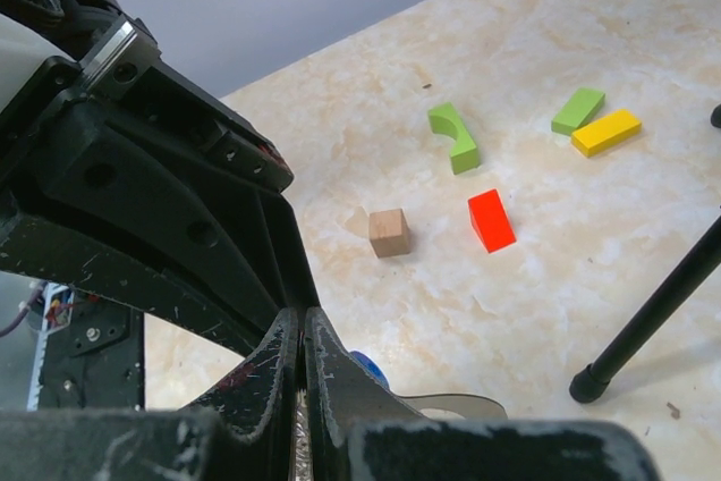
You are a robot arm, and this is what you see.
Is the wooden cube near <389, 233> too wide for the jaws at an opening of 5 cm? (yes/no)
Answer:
no
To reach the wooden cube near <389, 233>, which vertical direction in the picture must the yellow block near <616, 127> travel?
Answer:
down
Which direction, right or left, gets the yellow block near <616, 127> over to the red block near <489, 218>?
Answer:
left
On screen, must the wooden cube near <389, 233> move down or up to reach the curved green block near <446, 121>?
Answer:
up
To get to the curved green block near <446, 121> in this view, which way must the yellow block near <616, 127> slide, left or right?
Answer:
left
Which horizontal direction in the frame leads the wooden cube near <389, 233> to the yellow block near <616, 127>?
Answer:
right
